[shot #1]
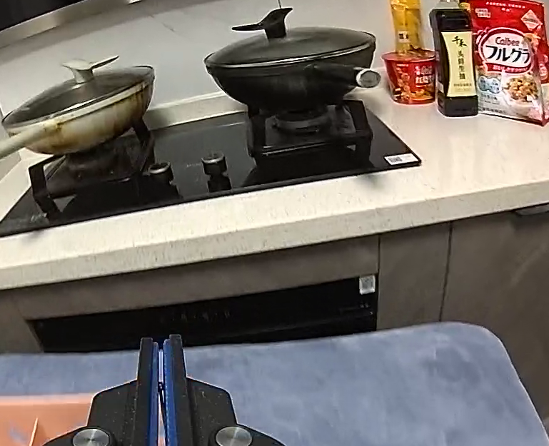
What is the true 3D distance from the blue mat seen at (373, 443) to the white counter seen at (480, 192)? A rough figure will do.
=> Approximately 40 cm.
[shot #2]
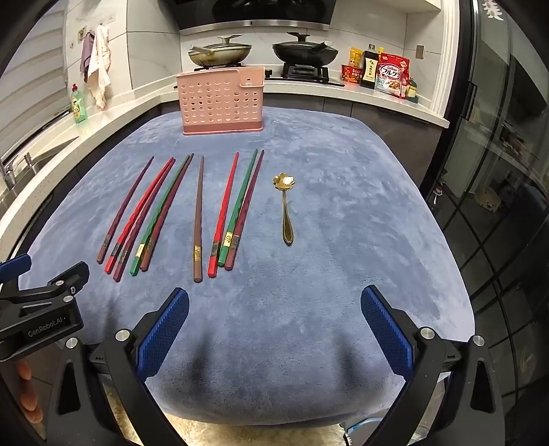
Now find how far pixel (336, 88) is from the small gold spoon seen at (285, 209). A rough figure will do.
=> That's roughly 69 cm.
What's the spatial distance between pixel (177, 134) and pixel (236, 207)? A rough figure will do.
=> Just about 33 cm.
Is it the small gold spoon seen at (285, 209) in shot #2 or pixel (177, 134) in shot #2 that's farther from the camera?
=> Pixel (177, 134) in shot #2 is the farther one.
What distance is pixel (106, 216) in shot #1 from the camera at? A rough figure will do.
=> I'd say 68 cm.
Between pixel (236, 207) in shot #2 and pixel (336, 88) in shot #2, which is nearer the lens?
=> Pixel (236, 207) in shot #2 is in front.
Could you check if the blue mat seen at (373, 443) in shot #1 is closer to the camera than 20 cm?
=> No.
